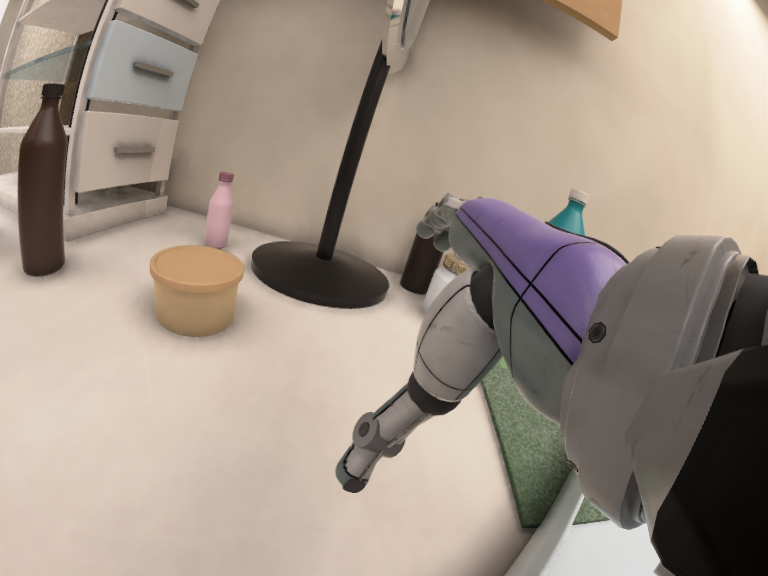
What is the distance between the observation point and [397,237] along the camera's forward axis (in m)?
0.624

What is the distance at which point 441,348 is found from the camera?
94 millimetres

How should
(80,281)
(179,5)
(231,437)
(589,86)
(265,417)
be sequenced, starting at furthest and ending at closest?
(589,86), (179,5), (80,281), (265,417), (231,437)

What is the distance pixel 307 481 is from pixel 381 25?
2.374 feet

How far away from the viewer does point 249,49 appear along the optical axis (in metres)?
0.491

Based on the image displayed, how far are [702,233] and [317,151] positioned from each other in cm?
105.8

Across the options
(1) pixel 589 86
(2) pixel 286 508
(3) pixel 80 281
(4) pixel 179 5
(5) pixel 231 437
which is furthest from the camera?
(1) pixel 589 86

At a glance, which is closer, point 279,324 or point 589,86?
point 279,324

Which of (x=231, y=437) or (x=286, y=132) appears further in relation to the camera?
(x=286, y=132)

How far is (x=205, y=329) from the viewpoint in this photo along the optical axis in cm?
27.1

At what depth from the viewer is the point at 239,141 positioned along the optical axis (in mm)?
568

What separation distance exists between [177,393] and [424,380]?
0.209m

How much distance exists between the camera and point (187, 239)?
1.565ft

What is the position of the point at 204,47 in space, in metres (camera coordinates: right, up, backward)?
(-0.422, 0.565, -0.484)

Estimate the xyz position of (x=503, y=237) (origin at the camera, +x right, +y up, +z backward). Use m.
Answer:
(0.036, 0.015, -0.088)

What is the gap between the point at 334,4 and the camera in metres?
0.451

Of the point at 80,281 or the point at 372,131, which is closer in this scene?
the point at 80,281

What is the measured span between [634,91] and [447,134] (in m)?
0.502

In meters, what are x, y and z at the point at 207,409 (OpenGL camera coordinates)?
(-0.136, -0.094, -0.199)

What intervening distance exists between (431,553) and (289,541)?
8.9 centimetres

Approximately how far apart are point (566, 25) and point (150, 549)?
3.127ft

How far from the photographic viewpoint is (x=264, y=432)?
202 millimetres

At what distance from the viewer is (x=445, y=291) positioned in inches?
3.80
